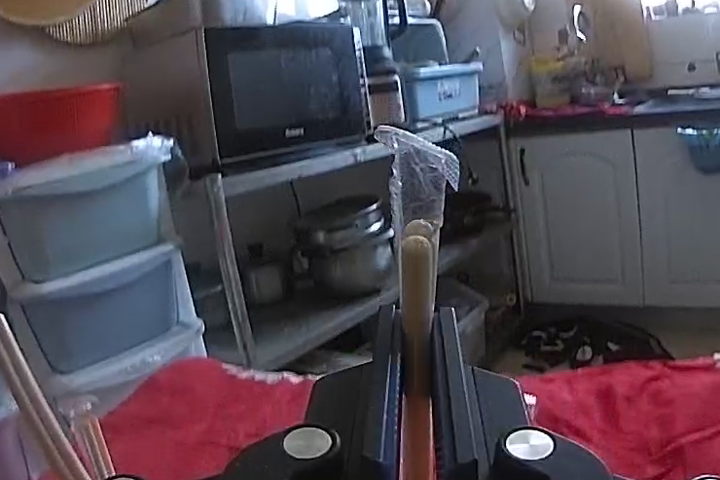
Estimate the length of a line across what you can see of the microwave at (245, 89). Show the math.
True span ~ 26.2 cm
Opposite edges: (239, 27), (252, 161)
Span in pixels = sqrt((252 - 239)**2 + (161 - 27)**2) = 135 px
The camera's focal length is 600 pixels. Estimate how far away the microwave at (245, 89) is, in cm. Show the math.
Depth = focal length * true span / span in pixels = 600 * 26.2 / 135 = 116.4 cm
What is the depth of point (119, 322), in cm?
89.3
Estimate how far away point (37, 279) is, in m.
0.788
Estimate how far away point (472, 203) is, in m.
1.911
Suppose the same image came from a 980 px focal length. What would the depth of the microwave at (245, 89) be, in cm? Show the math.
Depth = focal length * true span / span in pixels = 980 * 26.2 / 135 = 190.2 cm
